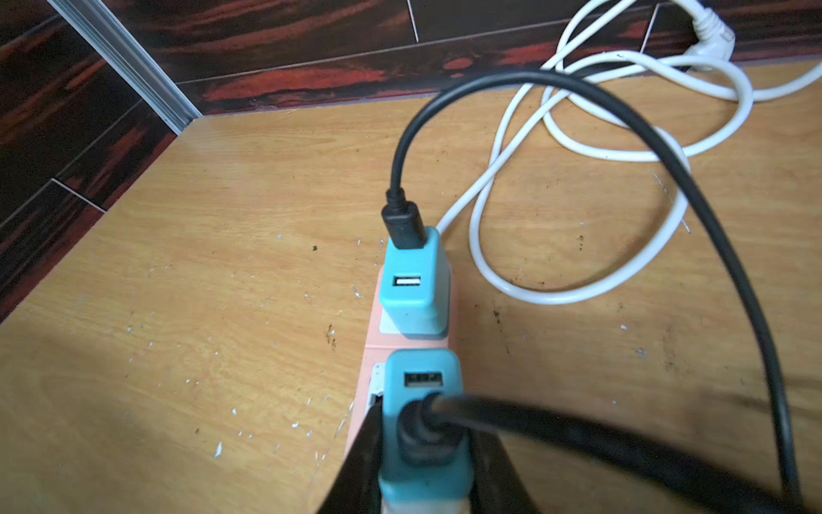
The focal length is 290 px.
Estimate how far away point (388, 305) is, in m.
0.12
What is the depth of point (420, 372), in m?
0.09
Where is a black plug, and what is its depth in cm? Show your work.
Position in the image: (400, 213)
Edges: (392, 190), (412, 248)
Size in the image = sqrt((412 - 392)**2 + (248 - 190)**2) = 61 px
True size ~ 2.6 cm
Distance = focal length * true size / size in the image = 290 * 2.6 / 61 = 12.4 cm
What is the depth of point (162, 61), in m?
0.44
